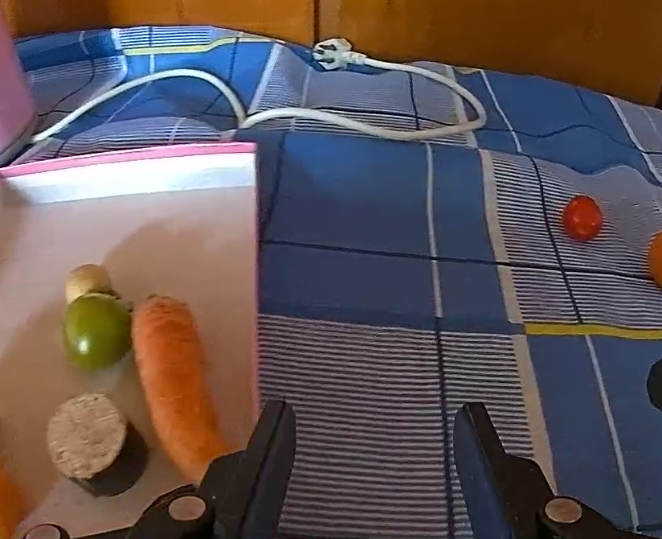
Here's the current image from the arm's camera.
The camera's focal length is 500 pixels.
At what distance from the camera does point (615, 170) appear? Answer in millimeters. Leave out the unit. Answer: 323
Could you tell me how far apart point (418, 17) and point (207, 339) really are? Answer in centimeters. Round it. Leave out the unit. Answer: 37
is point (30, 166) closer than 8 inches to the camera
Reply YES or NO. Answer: NO.
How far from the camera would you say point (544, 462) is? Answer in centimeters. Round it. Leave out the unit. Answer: 18
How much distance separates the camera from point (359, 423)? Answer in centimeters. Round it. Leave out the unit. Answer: 20
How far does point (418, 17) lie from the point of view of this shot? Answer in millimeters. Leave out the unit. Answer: 428
